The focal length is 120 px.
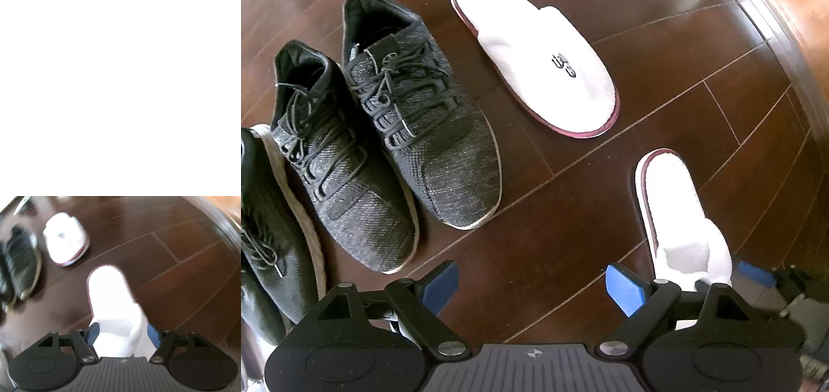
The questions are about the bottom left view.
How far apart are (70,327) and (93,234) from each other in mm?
276

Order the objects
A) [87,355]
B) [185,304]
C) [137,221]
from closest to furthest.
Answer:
[87,355] < [185,304] < [137,221]

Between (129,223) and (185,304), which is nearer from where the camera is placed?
(185,304)

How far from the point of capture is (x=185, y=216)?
32.7 cm

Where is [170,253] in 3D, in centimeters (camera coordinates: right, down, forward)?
(13.3, -11.0, 28.5)

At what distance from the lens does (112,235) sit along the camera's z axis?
32.3 centimetres

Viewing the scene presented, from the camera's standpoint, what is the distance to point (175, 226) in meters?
0.313

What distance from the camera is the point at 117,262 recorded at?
0.963 feet

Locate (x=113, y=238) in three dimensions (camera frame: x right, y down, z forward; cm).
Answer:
(-1.9, -16.2, 32.0)

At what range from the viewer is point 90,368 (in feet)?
0.163

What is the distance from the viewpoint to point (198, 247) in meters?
0.285

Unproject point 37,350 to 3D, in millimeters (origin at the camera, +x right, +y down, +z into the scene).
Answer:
(-53, 35, 54)

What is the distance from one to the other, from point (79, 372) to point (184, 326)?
242 mm

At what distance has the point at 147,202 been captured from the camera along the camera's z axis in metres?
0.354

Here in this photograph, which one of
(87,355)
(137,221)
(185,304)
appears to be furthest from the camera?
(137,221)

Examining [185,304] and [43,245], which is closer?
[185,304]

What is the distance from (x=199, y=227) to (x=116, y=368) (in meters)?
0.478

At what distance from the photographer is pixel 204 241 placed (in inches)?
11.44

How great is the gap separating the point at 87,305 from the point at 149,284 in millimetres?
153

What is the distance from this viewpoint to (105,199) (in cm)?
37.8

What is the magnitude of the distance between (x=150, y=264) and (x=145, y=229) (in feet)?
0.421

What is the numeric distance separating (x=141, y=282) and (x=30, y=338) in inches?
13.82

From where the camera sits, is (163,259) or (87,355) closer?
(87,355)
